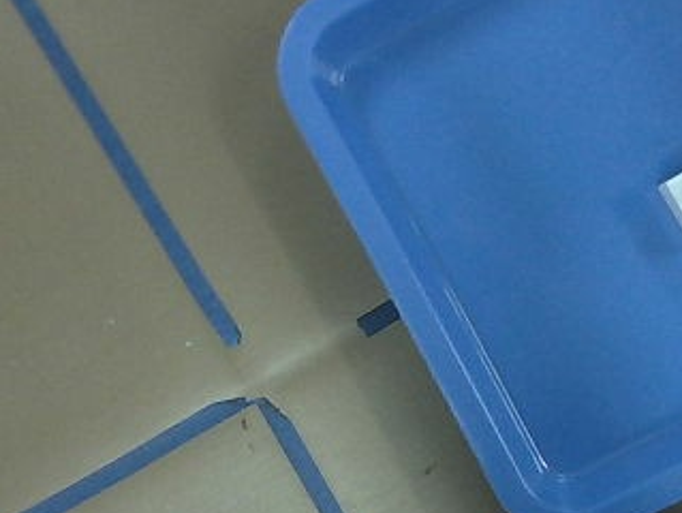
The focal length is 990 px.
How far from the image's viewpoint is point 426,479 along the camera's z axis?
45.8 cm

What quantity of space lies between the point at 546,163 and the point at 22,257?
0.25 meters

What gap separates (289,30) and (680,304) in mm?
214

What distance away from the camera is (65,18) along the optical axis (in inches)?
19.08

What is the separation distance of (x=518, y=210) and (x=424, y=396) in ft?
0.32

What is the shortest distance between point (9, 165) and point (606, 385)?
0.30 m

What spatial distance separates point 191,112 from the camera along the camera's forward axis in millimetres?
476

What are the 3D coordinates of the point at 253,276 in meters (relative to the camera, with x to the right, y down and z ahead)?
(-0.041, 0.010, 0.471)

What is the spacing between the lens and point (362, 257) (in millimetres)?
464

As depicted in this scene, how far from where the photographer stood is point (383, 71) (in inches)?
18.26

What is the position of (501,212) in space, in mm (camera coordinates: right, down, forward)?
(74, -20, 455)

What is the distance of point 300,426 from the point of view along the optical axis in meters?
0.47

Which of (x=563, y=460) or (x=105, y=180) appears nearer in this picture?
(x=563, y=460)

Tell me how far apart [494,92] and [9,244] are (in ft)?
0.79

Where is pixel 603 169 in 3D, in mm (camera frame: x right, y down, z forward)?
(120, -40, 450)

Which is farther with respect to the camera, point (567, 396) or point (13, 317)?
point (13, 317)

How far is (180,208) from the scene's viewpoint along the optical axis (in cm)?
47.6

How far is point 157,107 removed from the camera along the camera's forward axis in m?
0.48

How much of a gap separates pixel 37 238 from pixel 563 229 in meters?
0.25

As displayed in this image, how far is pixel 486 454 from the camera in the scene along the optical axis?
1.393 ft
